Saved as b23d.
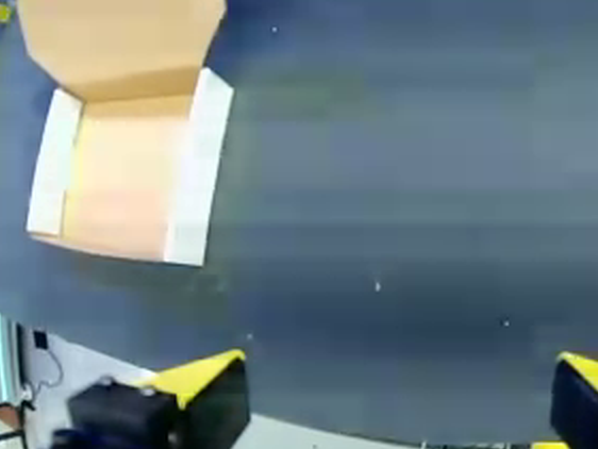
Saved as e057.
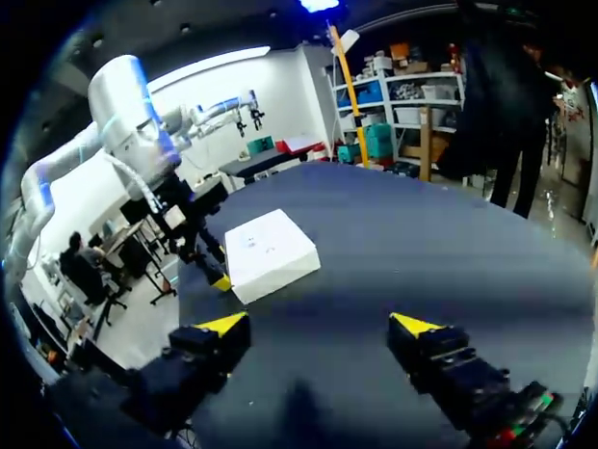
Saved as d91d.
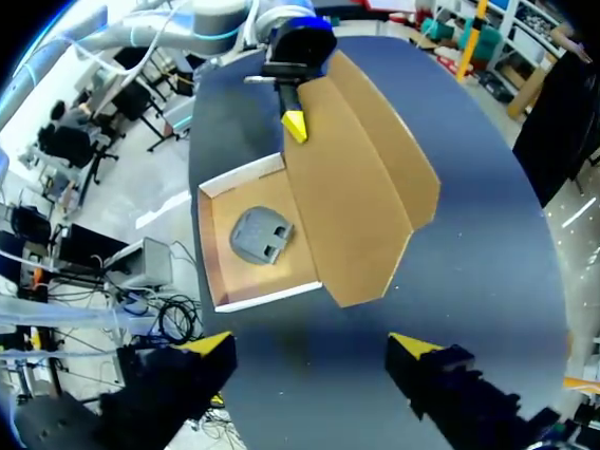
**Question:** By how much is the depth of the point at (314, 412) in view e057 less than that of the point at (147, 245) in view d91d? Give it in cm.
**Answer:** 79.2 cm

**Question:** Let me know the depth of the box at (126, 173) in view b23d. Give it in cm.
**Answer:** 38.6 cm

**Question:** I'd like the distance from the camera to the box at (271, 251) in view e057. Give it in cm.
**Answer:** 32.8 cm

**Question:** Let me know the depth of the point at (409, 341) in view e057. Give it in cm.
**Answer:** 6.9 cm

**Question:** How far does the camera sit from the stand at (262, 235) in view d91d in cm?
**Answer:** 30.5 cm

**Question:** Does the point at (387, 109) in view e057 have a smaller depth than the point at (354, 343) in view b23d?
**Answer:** no

